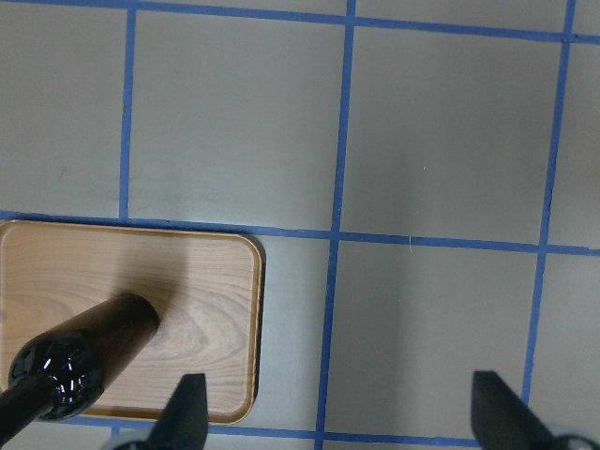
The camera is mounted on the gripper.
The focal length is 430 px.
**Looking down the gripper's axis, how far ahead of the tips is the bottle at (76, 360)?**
176 millimetres.

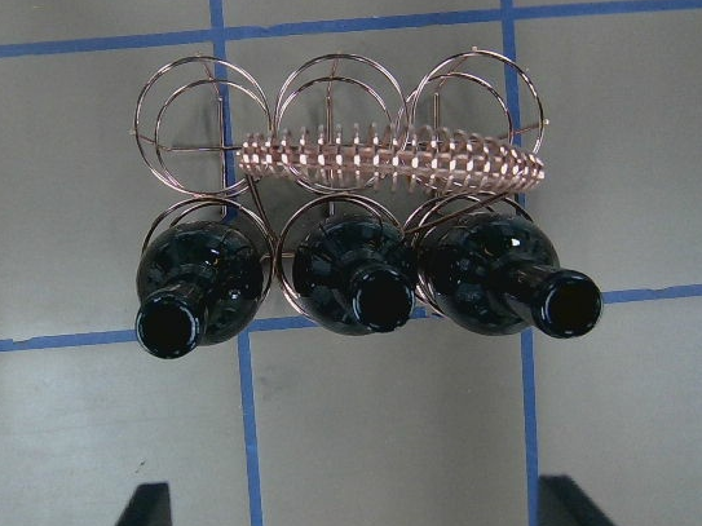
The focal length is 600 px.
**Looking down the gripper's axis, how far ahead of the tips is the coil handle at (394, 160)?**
28 millimetres.

